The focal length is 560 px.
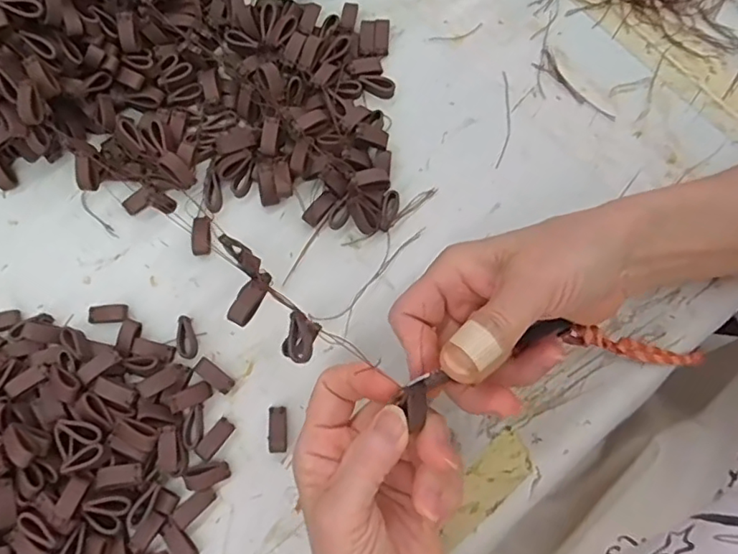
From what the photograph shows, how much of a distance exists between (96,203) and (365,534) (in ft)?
0.799

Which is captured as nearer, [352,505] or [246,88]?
[352,505]

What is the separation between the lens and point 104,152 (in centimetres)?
32.6

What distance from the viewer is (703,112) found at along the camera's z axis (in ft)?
1.159

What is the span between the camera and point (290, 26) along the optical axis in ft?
1.097

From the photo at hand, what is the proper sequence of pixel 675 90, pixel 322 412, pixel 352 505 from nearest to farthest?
pixel 352 505, pixel 322 412, pixel 675 90

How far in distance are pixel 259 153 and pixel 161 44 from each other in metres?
0.096

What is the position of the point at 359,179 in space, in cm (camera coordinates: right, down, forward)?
(-0.7, -5.7, 32.1)

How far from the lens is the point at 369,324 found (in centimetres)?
32.5

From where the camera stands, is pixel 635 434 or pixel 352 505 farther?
pixel 635 434

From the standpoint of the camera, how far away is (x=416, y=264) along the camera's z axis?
33.2 centimetres

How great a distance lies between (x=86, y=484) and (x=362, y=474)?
0.151 m

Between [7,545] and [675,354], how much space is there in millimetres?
357

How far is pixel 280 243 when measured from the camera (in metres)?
0.331

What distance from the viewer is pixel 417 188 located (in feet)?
1.118

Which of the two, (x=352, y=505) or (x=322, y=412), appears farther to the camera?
(x=322, y=412)

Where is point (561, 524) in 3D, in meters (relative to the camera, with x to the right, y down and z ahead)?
(0.120, 0.155, 0.376)

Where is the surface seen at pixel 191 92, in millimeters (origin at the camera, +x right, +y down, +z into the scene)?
(-111, -115, 338)

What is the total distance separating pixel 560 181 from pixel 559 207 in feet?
0.053

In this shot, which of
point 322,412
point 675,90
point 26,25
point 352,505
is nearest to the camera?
point 352,505

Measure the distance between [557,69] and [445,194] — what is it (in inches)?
4.27

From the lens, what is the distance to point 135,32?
32.5 centimetres

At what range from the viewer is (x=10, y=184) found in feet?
1.085
